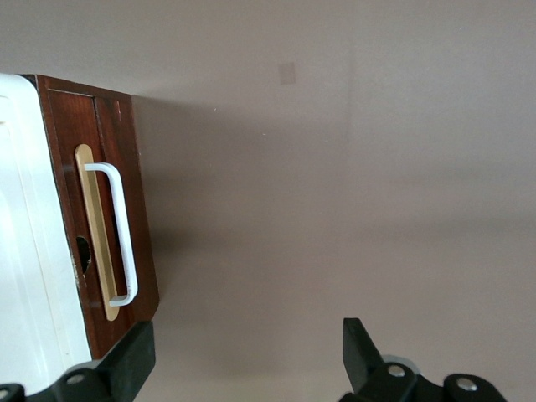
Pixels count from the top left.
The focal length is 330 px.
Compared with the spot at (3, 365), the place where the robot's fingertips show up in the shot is higher.
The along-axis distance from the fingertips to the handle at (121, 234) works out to 215 millimeters.
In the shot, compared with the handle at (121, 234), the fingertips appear lower.
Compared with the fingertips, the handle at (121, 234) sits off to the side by 160 millimeters left.
